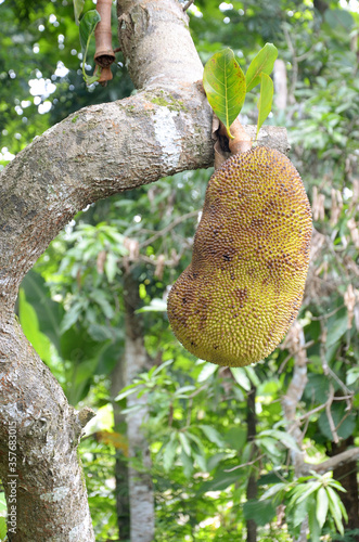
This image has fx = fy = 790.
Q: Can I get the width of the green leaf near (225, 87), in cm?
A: I'd say 5.9 centimeters.
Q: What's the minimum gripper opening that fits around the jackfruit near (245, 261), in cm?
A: Probably around 17.2 centimeters.
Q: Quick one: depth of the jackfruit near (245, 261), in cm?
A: Close to 118.3 centimeters.
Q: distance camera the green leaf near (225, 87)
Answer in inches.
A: Somewhere near 45.2 inches.
